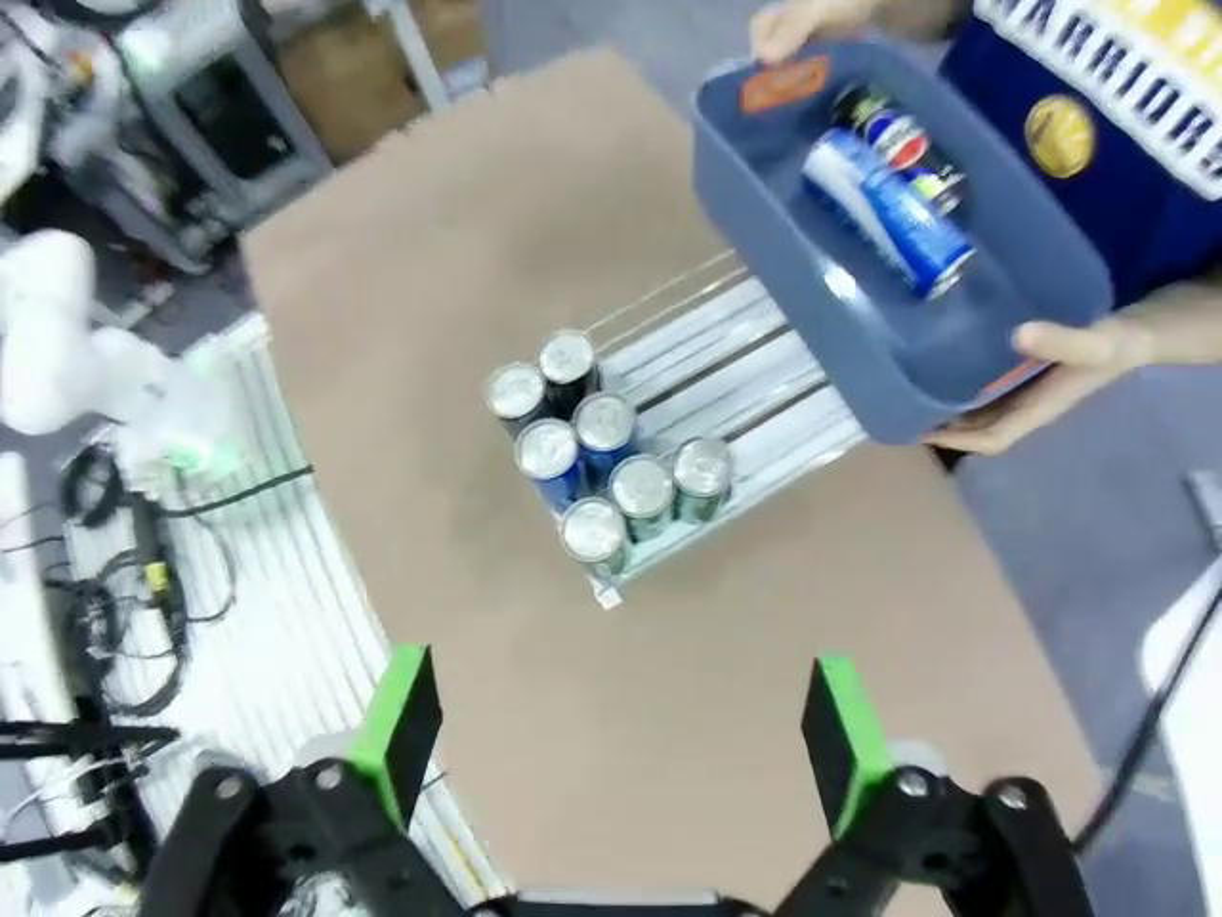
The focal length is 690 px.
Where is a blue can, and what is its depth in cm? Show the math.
Location: (604, 419)
Opposite edges: (581, 446), (634, 432)
Apparent size = sqrt((634 - 581)^2 + (446 - 432)^2) = 55 px
Real size ≈ 4.5 cm
Distance = focal length * real size / apparent size = 690 * 4.5 / 55 = 56.5 cm
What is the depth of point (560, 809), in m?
0.62
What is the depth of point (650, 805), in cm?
61.8
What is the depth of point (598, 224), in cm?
78.1
